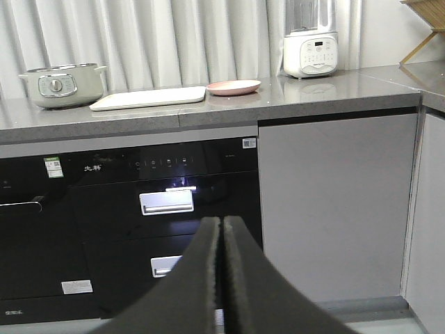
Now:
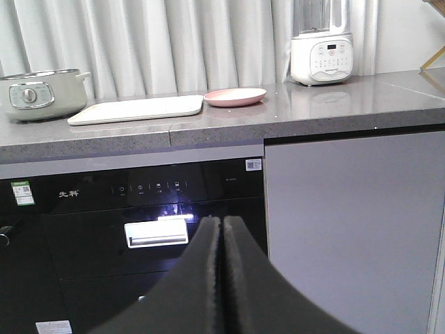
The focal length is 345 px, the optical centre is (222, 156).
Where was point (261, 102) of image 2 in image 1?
[256, 92]
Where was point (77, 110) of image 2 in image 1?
[95, 99]
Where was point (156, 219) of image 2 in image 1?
[166, 190]
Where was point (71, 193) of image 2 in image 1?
[94, 167]
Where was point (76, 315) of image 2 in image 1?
[97, 275]
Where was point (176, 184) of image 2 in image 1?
[184, 159]
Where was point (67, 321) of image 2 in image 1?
[89, 281]
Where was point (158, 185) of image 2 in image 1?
[168, 160]
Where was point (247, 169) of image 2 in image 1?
[244, 147]
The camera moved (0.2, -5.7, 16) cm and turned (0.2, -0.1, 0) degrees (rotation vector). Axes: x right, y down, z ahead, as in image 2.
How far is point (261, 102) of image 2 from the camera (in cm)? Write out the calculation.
Same point in image 1: (256, 92)
Lens distortion: small
With the camera's turn undone = (256, 92) rotated by (-0.2, 0.1, 0) degrees = (257, 93)
Parallax in y = 93 − 102 = -9 px, too small to triangulate
Depth by eye ≈ 105.8 cm
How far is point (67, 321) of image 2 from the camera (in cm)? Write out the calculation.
Same point in image 1: (89, 281)
Lens distortion: small
With the camera's turn undone = (89, 281) rotated by (-0.2, 0.1, 0) degrees = (90, 282)
Parallax in y = 282 − 321 = -39 px
Pixels from centre = 282 − 156 = 126 px
Depth = (focal length × move down − pixels from centre × move ahead) ÷ parallax = (345 × (-5.7) − 126 × 16) ÷ (-39) = (-1966.5 − 2016) ÷ (-39) = -3982.5 ÷ (-39) = 102.1 cm
